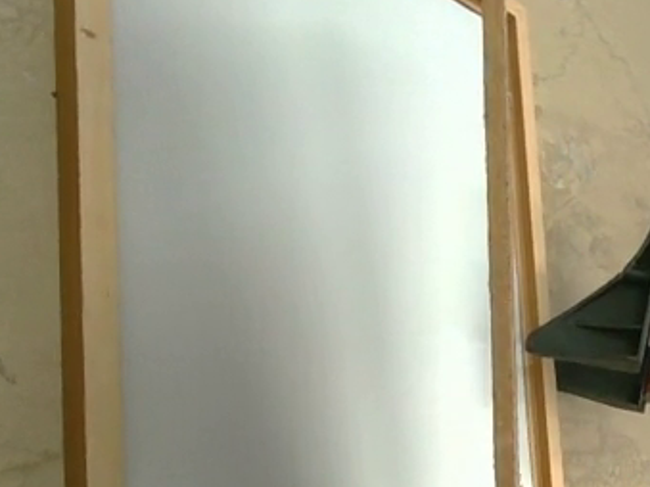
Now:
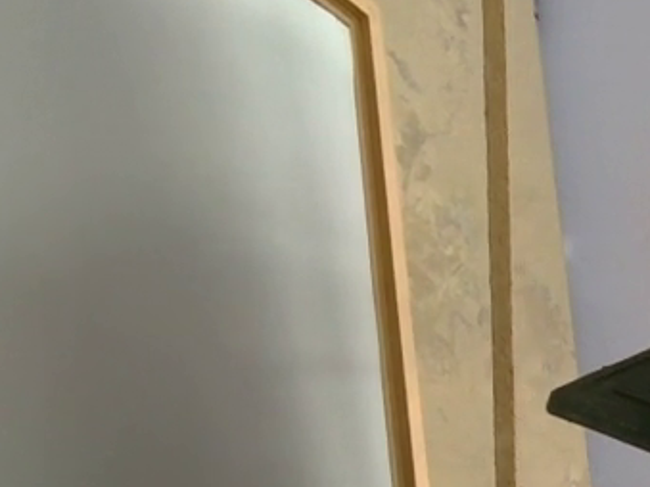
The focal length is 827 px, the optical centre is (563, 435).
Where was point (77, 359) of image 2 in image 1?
[219, 266]
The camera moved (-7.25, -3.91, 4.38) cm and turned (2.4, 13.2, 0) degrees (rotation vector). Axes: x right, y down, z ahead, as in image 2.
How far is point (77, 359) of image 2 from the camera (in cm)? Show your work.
Match in image 1: (219, 266)
Lens distortion: small
Corrected for the turn = (219, 266) rotated by (-2.4, -13.2, 0) degrees = (-29, 281)
Parallax in x = -29 − 77 = -106 px
Pixels from centre = -29 − 563 = -592 px
Depth = (focal length × move right − pixels from centre × move ahead) ÷ parallax = (827 × (-7.25) − (-592) × 4.38) ÷ (-106) = (-5995.75 − (-2592.96)) ÷ (-106) = -3402.79 ÷ (-106) = 32.1 cm
